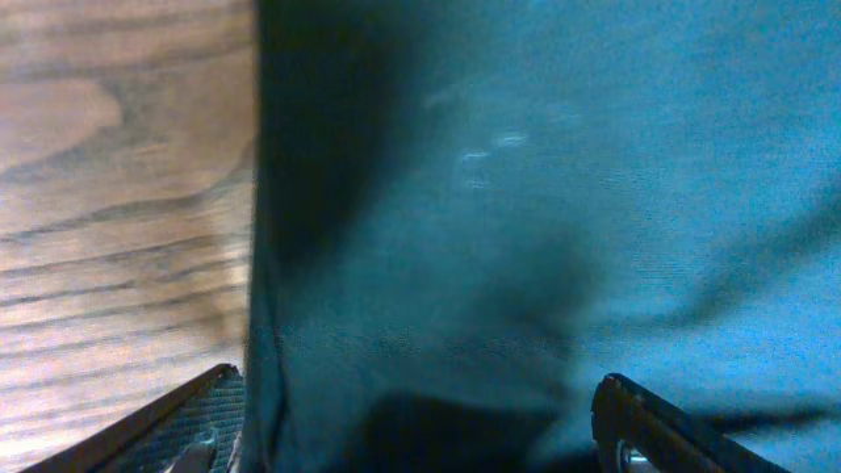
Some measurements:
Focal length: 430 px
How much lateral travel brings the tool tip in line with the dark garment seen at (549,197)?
Looks like 3.1 centimetres to the right.
